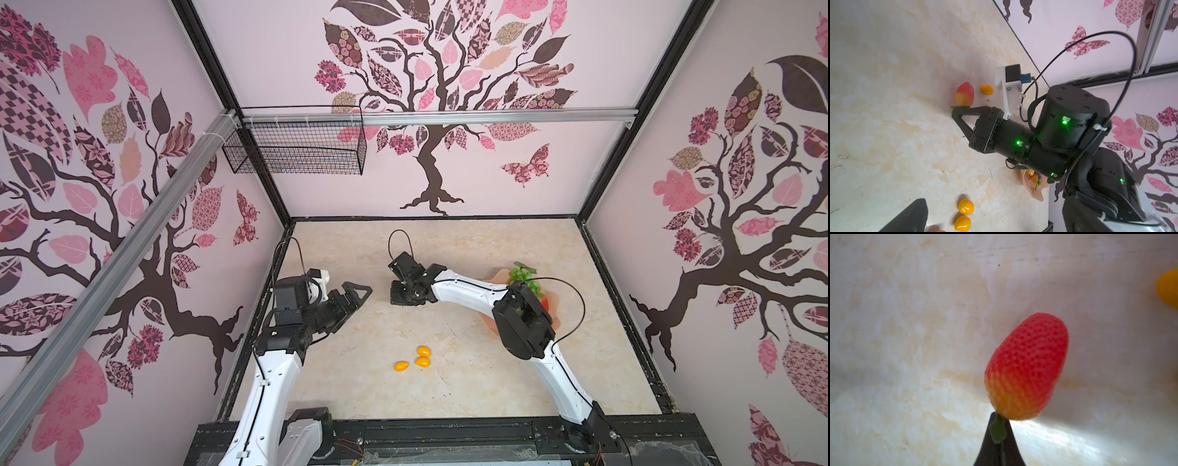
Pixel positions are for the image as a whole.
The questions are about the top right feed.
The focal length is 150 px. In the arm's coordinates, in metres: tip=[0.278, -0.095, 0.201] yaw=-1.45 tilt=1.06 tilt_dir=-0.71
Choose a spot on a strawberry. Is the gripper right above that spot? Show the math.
Strawberry: pixel (964, 93)
Where the gripper would land: (889, 176)
Offset right in the image ~ 0.099 m
Offset up in the image ~ 0.135 m
Image right, in the arm's axes = (cos(yaw), sin(yaw)) = (cos(-1.45), sin(-1.45)) = (0.121, -0.993)
Image up, in the arm's axes = (-sin(yaw), cos(yaw)) = (0.993, 0.121)
Move = offset right * image right + offset up * image up = 0.099 * (0.121, -0.993) + 0.135 * (0.993, 0.121) = (0.146, -0.082) m
Target = tip + move = (0.278, -0.095) + (0.146, -0.082) = (0.424, -0.177) m
Length of the move = sqrt(0.146**2 + (-0.082)**2) = 0.167 m
Lined up (within 0.02 m)? 0.167 >= 0.02, so no
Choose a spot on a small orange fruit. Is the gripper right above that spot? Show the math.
Small orange fruit: pixel (987, 90)
Where the gripper would land: (889, 176)
Offset right in the image ~ 0.192 m
Offset up in the image ~ 0.175 m
Image right, in the arm's axes = (cos(yaw), sin(yaw)) = (cos(-1.45), sin(-1.45)) = (0.121, -0.993)
Image up, in the arm's axes = (-sin(yaw), cos(yaw)) = (0.993, 0.121)
Move = offset right * image right + offset up * image up = 0.192 * (0.121, -0.993) + 0.175 * (0.993, 0.121) = (0.197, -0.169) m
Target = tip + move = (0.278, -0.095) + (0.197, -0.169) = (0.475, -0.264) m
Length of the move = sqrt(0.197**2 + (-0.169)**2) = 0.260 m
Lined up (within 0.02 m)? 0.260 >= 0.02, so no
